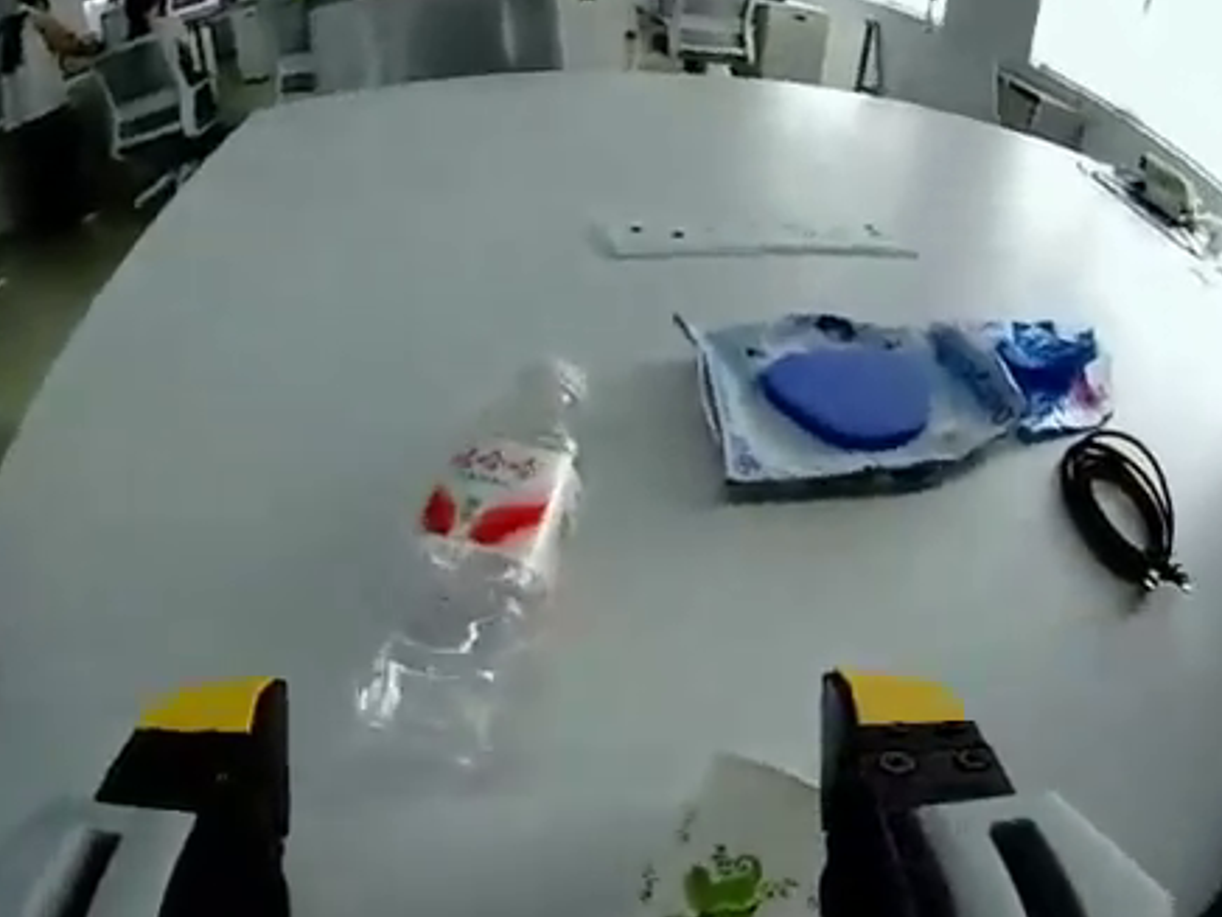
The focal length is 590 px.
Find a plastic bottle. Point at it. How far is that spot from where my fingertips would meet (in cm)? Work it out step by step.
Where the fingertips would meet: at (543, 651), depth ≈ 12.4 cm
Plastic bottle: at (497, 514), depth ≈ 19.8 cm
Forward = object depth − fingertip depth = 19.8 − 12.4 = 7.4 cm
Right of the fingertips ≈ -1.7 cm
Down from the fingertips ≈ -2.0 cm
Total distance = √(forward² + right² + down²) = √(7.4² + (-1.7)² + (-2.0)²) = 7.9 cm
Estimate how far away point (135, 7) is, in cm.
174.8
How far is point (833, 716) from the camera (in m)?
0.09
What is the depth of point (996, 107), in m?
1.09
